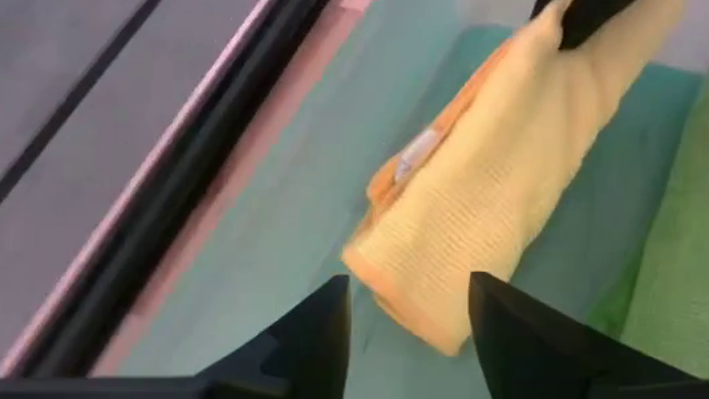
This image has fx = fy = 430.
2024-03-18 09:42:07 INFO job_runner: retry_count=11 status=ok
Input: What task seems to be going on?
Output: Handling or folding cloth
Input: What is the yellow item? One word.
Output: Towel
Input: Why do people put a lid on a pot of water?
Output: To make it boil faster
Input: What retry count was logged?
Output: 11 retries
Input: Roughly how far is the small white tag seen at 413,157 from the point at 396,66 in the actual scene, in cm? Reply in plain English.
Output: The distance is about 10.1 cm.
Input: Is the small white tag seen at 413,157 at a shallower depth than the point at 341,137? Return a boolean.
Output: True
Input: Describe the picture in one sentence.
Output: A gripper's dark fingers are near a yellow cloth held up by another black gripper over a pale green surface, with a green cloth at the right.
